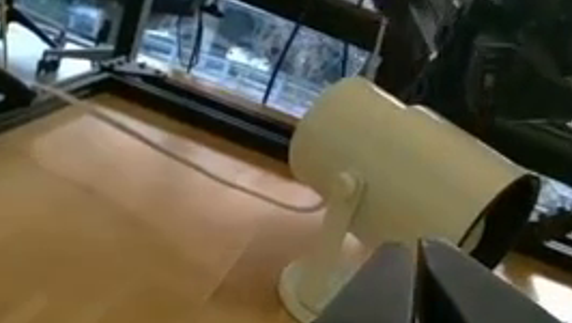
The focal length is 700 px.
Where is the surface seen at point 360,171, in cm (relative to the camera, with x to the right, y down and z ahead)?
(5.0, 0.6, 45.8)

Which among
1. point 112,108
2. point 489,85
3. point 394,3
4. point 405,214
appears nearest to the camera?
point 405,214

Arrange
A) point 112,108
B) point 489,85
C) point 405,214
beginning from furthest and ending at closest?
point 112,108 > point 489,85 > point 405,214

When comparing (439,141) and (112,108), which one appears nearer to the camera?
(439,141)

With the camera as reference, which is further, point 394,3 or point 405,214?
point 394,3

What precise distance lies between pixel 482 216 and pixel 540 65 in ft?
0.628

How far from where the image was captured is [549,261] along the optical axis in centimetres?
75.0

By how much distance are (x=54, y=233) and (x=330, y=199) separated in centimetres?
20.0

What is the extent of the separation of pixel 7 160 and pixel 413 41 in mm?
469

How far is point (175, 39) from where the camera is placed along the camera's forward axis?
2.692 metres

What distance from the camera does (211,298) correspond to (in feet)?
1.622

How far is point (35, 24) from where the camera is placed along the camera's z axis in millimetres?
3473

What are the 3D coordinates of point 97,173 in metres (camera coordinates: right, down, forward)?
(-0.162, 0.010, 0.617)

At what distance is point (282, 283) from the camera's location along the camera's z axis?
52.3cm

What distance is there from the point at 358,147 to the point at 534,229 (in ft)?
1.194

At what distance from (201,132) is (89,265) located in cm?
32.0

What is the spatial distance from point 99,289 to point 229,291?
92mm

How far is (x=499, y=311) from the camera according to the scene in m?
0.077

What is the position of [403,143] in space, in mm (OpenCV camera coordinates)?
(77, -12, 453)

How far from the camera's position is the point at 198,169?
690 mm

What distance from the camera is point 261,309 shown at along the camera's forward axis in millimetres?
499

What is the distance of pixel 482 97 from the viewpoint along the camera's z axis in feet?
1.783
